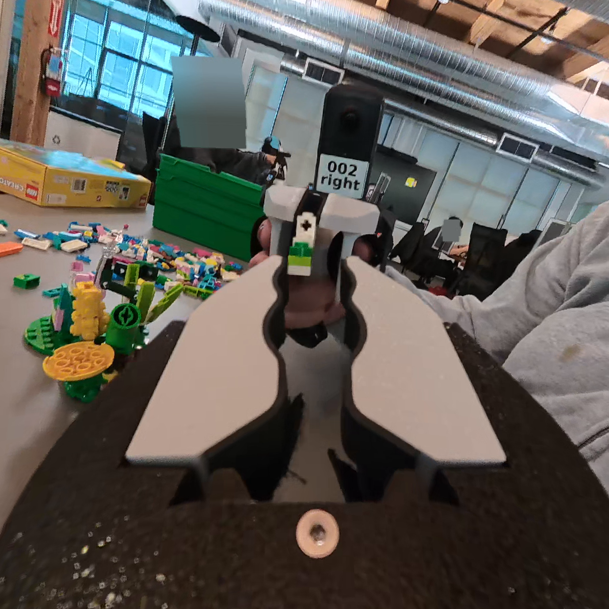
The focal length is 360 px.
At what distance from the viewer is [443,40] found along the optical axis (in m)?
4.013

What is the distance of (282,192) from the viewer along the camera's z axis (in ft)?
0.570

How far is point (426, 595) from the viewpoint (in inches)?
1.79

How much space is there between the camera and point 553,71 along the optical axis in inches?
166.58

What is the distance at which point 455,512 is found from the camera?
0.053 m

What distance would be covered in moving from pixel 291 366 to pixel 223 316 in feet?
0.808

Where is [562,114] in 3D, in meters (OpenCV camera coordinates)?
(3.158, -2.336, 4.146)

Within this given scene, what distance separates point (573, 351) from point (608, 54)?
5.042 meters

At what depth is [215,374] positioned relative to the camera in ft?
0.264

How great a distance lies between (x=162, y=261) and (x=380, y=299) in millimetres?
430

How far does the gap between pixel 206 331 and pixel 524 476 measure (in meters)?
0.073

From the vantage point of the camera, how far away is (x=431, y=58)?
4.194m

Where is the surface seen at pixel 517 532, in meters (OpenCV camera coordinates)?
(0.032, 0.034, 0.054)

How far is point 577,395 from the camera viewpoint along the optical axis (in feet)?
0.781

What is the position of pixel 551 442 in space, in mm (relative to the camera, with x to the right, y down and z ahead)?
(46, 25, 66)

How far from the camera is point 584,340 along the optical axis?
9.89 inches

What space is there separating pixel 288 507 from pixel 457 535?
0.078ft
